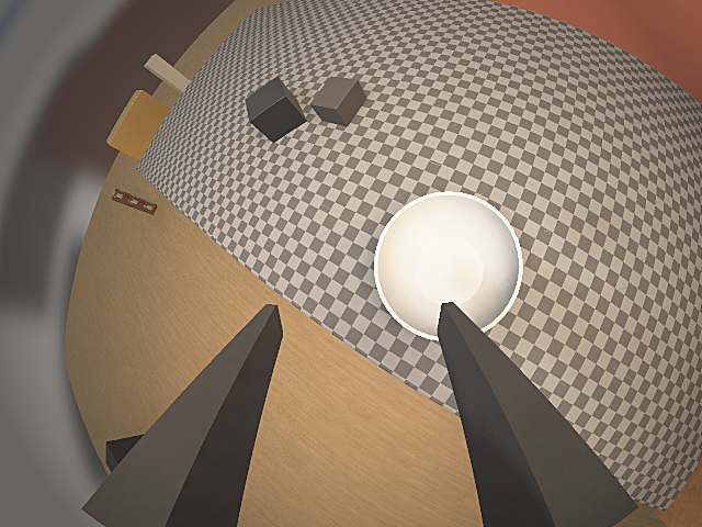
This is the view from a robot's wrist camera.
In this picture, how far from the camera is the block at (339, 100)? In inches, please. A rough figure will do.
10
Let me know the depth of the bowl at (448, 261). In inches, please. A rough figure will do.
9
In this photo, does the spot at pixel (269, 428) lie less than 30 inches from the point the shot was taken from? Return a boolean.
False
So how far away from us is the spot at pixel (151, 188) in this picture? In inches, please. A rough figure will do.
80
Say how far the spot at pixel (269, 428) is from the spot at pixel (430, 441). In inches, please. A rough figure will do.
31
Report the depth value at the spot at pixel (273, 402). In inches, please. A rough figure will do.
47
Depth of the spot at pixel (576, 206) from the viewer? In inches, please. A rough figure will do.
8
How far is the spot at pixel (430, 441) from me, looking through this camera? In inches, please. A rough figure will do.
36
